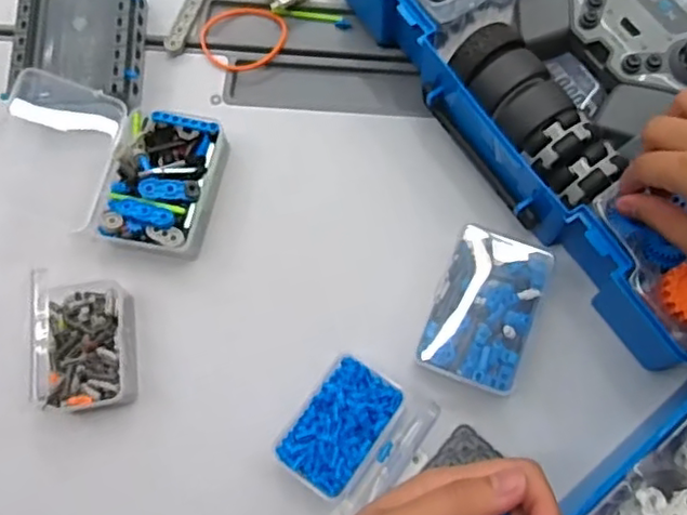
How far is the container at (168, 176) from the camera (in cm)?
44.8
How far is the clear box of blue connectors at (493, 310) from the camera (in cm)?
43.1
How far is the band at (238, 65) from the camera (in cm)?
50.8
